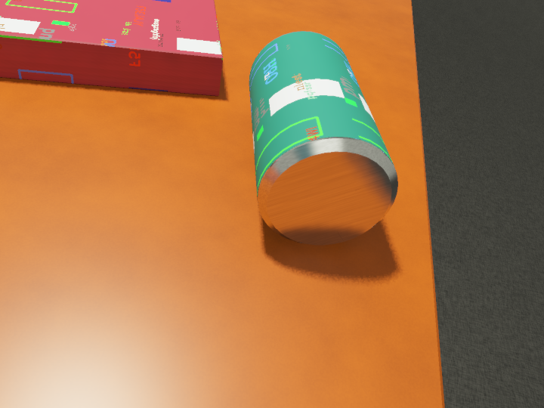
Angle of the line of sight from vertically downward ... 49°
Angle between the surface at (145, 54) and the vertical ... 1°
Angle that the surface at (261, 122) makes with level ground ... 72°
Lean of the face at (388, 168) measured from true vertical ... 29°
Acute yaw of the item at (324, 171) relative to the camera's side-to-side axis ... 86°
